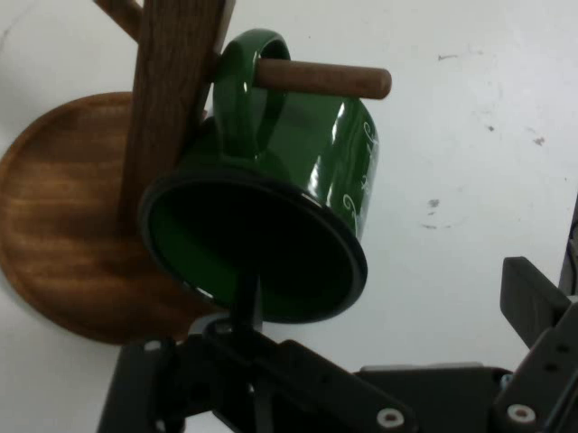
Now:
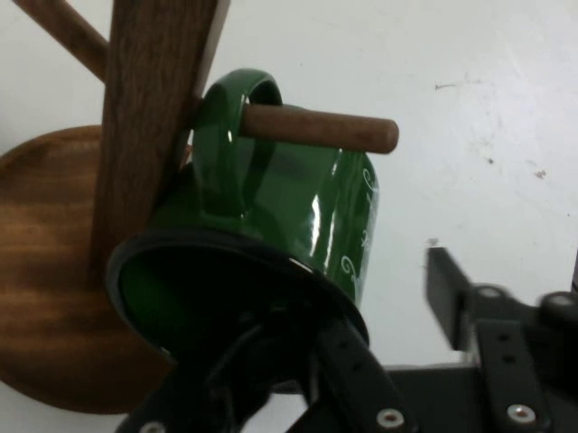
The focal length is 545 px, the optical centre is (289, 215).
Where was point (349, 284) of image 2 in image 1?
[350, 218]
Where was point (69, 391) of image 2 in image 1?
[104, 325]
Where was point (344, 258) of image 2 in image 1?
[345, 196]
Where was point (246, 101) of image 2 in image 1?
[258, 56]
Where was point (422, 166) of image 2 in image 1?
[424, 133]
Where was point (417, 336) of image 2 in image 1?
[418, 288]
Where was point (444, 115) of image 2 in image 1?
[447, 85]
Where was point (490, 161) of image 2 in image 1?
[491, 129]
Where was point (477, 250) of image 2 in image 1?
[476, 211]
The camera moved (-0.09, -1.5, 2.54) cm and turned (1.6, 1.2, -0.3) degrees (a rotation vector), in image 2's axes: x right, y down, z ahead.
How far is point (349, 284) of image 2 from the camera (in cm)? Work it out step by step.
In image 1: (350, 218)
Lens distortion: small
Corrected for the turn = (350, 218) rotated by (-1.6, -1.2, 0.3) degrees = (338, 233)
Disparity in y = 233 − 284 = -51 px
Pixels from centre = 233 − 215 = 18 px
Depth = (focal length × move down − pixels from centre × move ahead) / disparity = (545 × (-1.5) − 18 × 2.54) / (-51) = (-817.5 − 45.72) / (-51) = -863.22 / (-51) = 16.9 cm
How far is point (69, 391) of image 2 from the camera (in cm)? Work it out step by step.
In image 1: (104, 325)
Lens distortion: small
Corrected for the turn = (104, 325) rotated by (-1.6, -1.2, 0.3) degrees = (89, 341)
Disparity in y = 341 − 391 = -50 px
Pixels from centre = 341 − 215 = 126 px
Depth = (focal length × move down − pixels from centre × move ahead) / disparity = (545 × (-1.5) − 126 × 2.54) / (-50) = (-817.5 − 320.04) / (-50) = -1137.54 / (-50) = 22.8 cm
